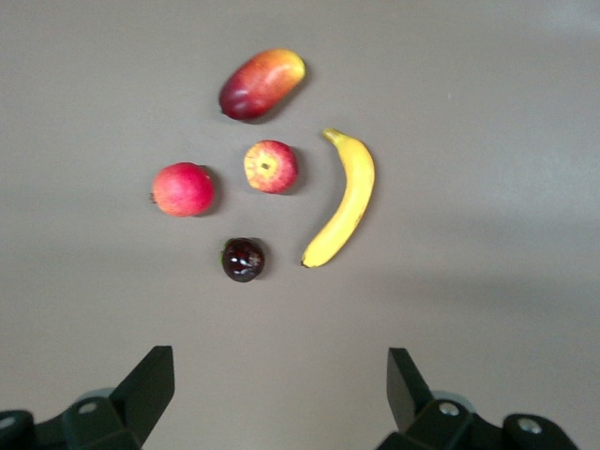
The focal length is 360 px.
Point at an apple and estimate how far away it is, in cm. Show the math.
Position in the image: (269, 161)
Edges: (244, 166), (297, 166)
Size in the image = 297 - 244 = 53 px
Physical size: about 6.7 cm
Distance = focal length * physical size / size in the image = 360 * 6.7 / 53 = 45.5 cm
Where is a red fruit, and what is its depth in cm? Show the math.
Position in the image: (182, 187)
Edges: (153, 189), (213, 189)
Size in the image = 213 - 153 = 60 px
Physical size: about 7.7 cm
Distance = focal length * physical size / size in the image = 360 * 7.7 / 60 = 46.2 cm
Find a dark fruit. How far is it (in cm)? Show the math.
Position in the image: (242, 260)
Edges: (221, 260), (264, 260)
Size in the image = 264 - 221 = 43 px
Physical size: about 5.9 cm
Distance = focal length * physical size / size in the image = 360 * 5.9 / 43 = 49.4 cm
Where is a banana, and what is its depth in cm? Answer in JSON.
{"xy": [330, 239], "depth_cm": 48.0}
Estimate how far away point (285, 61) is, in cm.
45.3
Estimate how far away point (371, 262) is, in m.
0.512
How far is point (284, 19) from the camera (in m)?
0.493
